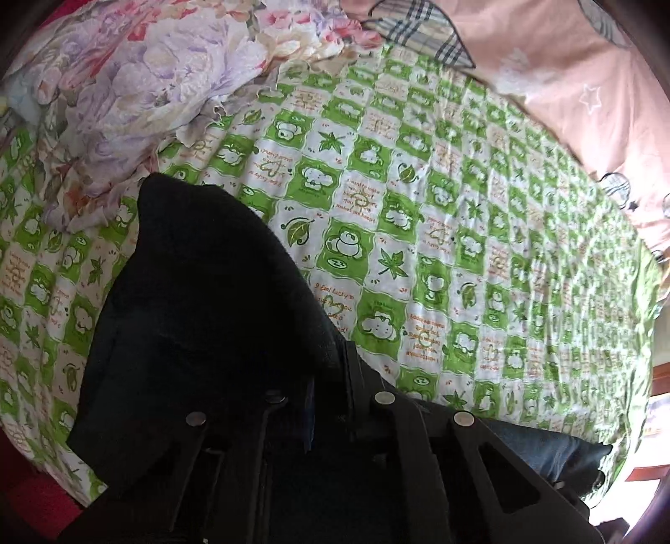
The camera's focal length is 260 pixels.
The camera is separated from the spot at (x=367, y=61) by 10.0 inches.
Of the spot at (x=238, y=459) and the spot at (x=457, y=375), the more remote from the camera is the spot at (x=457, y=375).
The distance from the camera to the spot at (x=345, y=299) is 7.4 inches.
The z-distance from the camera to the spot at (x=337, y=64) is 9.6 inches.
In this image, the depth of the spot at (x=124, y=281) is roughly 5.3 inches.
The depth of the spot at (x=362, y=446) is 2.5 inches.
